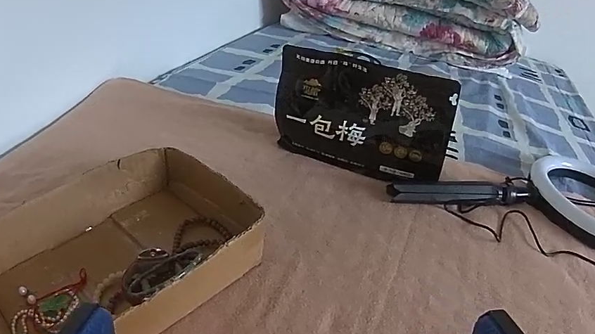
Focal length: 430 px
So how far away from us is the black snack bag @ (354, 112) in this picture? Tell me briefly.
It's 55.1 cm away.
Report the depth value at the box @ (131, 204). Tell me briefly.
Maybe 46.9 cm.
